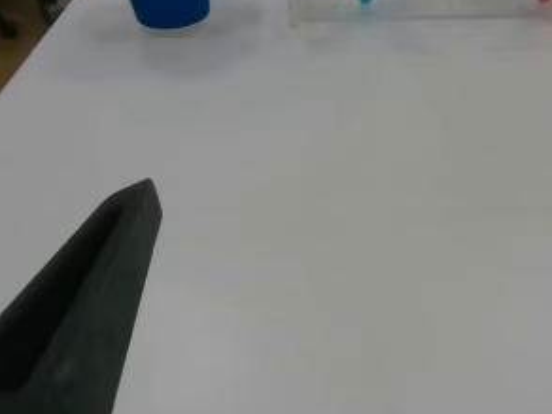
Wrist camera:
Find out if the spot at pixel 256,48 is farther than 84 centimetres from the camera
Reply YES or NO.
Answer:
NO.
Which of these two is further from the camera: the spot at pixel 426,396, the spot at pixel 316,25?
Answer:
The spot at pixel 316,25.
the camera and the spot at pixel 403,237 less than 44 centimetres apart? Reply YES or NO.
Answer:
YES.
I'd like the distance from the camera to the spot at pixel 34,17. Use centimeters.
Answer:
233 centimetres.
